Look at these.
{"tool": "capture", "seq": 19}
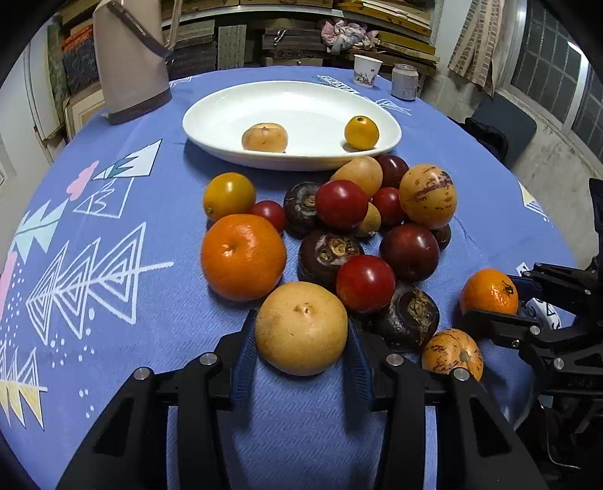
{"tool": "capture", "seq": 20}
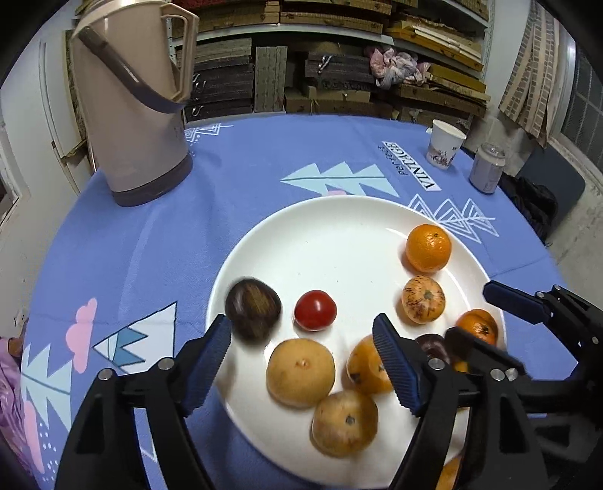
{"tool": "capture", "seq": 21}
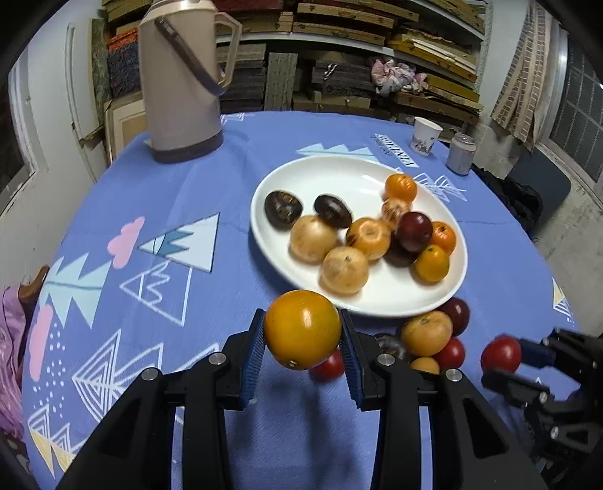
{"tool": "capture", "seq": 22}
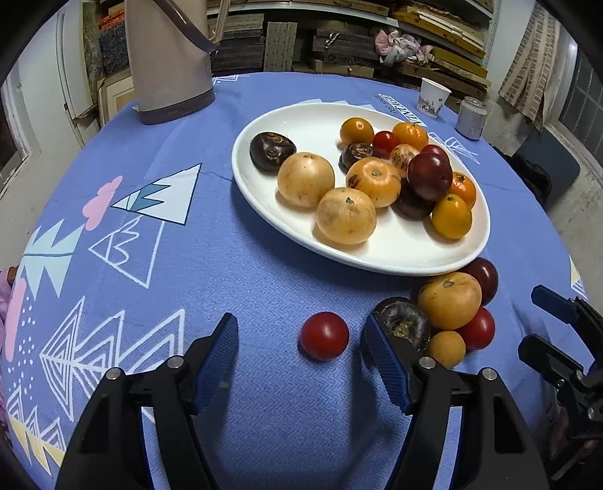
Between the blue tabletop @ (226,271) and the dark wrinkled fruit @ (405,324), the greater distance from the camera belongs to the blue tabletop.
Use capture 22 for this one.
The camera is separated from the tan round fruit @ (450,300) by 118 millimetres.
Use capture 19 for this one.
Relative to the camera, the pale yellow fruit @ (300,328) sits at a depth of 92 millimetres.
